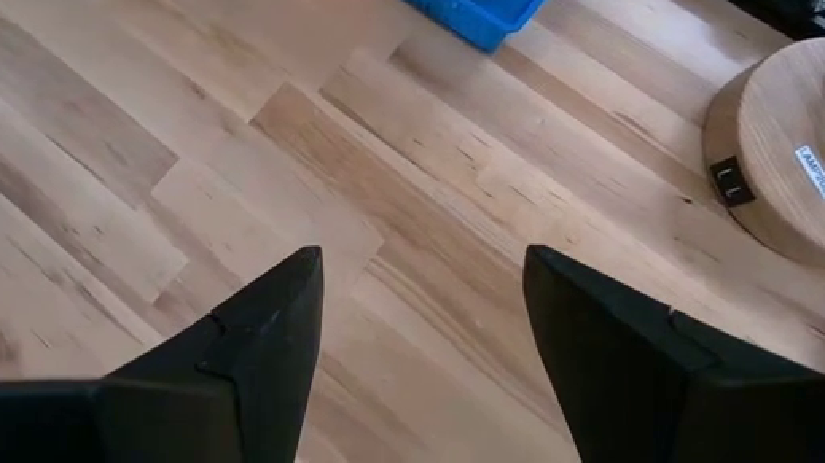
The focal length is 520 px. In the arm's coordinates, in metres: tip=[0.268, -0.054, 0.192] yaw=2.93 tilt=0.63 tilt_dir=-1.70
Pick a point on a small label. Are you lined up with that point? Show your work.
Small label: pixel (806, 155)
Spot straight below the gripper: (421, 300)
Gap right in the image ≈ 0.224 m
Gap up in the image ≈ 0.081 m
Image right, in the arm's axes = (cos(yaw), sin(yaw)) = (cos(2.93), sin(2.93)) = (-0.978, 0.210)
Image up, in the arm's axes = (-sin(yaw), cos(yaw)) = (-0.210, -0.978)
Move = gap right × image right + gap up × image up = 0.224 × (-0.978, 0.210) + 0.081 × (-0.210, -0.978) = (-0.236, -0.032) m
Goal = tip + move = (0.268, -0.054) + (-0.236, -0.032) = (0.032, -0.086) m
Distance to move = √((-0.236)² + (-0.032)²) = 0.238 m
Lined up (within 0.02 m)? 0.238 ≥ 0.02, so no
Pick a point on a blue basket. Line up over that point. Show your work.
Blue basket: pixel (484, 15)
Spot straight below the gripper: (421, 300)
Gap right in the image ≈ 0.038 m
Gap up in the image ≈ 0.156 m
Image right, in the arm's axes = (cos(yaw), sin(yaw)) = (cos(2.93), sin(2.93)) = (-0.978, 0.210)
Image up, in the arm's axes = (-sin(yaw), cos(yaw)) = (-0.210, -0.978)
Move = gap right × image right + gap up × image up = 0.038 × (-0.978, 0.210) + 0.156 × (-0.210, -0.978) = (-0.070, -0.145) m
Goal = tip + move = (0.268, -0.054) + (-0.070, -0.145) = (0.198, -0.199) m
Distance to move = √((-0.070)² + (-0.145)²) = 0.161 m
Lined up already (within 0.02 m)? 0.161 ≥ 0.02, so no
